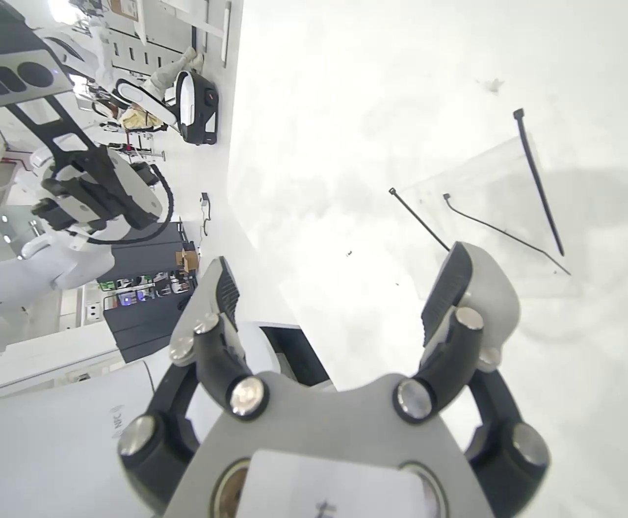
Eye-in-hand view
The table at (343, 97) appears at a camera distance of 266 millimetres.
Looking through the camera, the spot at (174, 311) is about 4082 millimetres away.
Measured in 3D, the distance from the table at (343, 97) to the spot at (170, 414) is 309 millimetres.
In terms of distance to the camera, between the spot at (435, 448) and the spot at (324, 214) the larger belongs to the spot at (324, 214).
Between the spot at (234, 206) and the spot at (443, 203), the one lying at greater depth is the spot at (234, 206).
